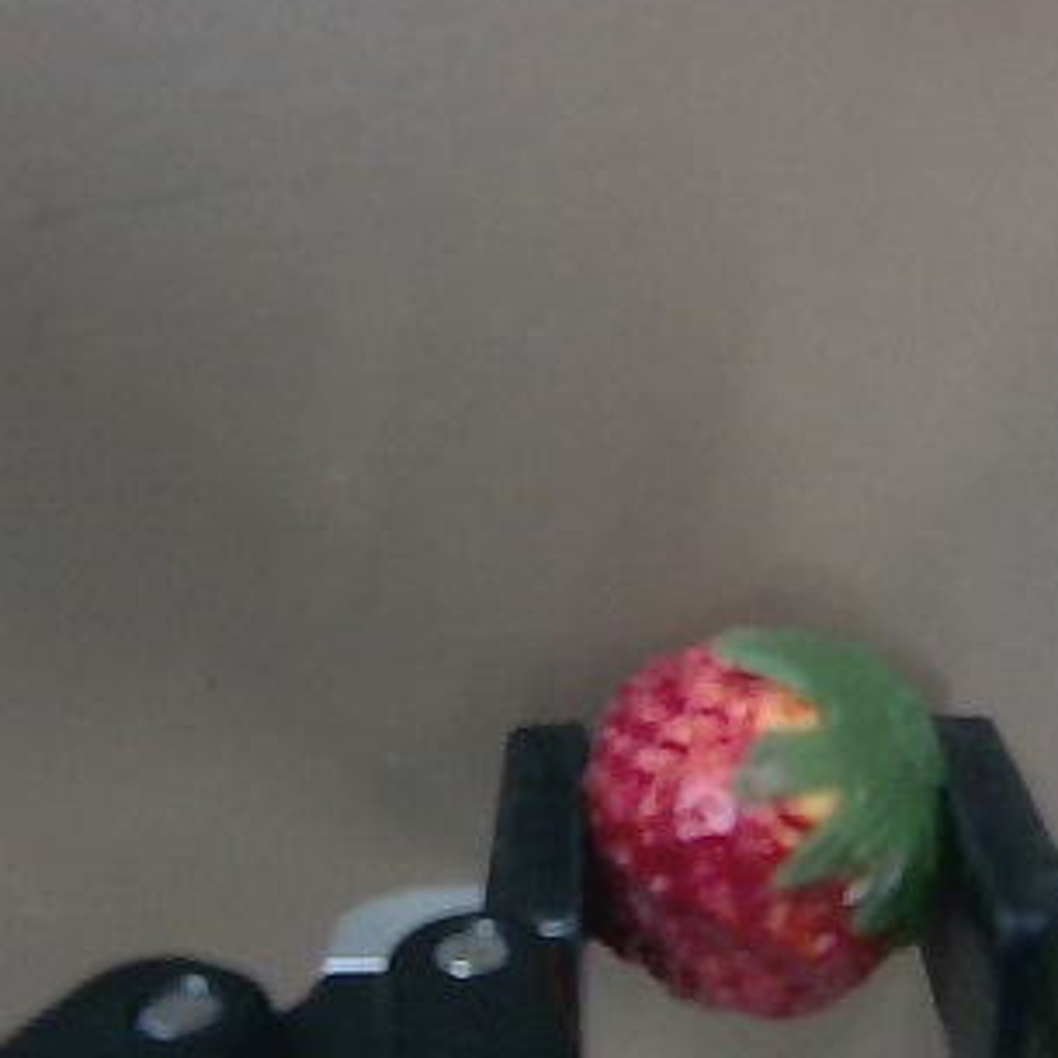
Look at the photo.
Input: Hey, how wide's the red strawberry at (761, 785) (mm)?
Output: About 27 mm.
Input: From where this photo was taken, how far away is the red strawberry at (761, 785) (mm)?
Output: About 125 mm.
